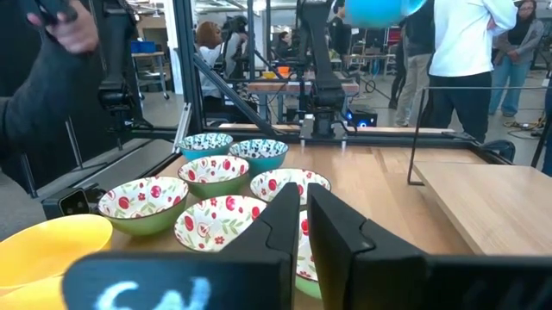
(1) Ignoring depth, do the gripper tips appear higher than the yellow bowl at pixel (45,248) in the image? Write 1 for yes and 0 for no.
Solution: 1
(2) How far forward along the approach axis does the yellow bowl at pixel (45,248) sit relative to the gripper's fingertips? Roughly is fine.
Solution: About 18 centimeters
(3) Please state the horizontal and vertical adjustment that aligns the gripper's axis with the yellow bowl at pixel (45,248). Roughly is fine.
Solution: Left 29 centimeters and down 17 centimeters
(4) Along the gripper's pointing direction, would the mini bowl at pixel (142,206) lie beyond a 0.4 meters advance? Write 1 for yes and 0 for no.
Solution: 0
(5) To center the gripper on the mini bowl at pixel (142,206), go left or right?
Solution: Left
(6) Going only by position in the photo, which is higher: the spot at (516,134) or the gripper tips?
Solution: The spot at (516,134)
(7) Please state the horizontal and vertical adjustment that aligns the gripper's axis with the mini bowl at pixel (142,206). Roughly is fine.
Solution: Left 21 centimeters and down 17 centimeters
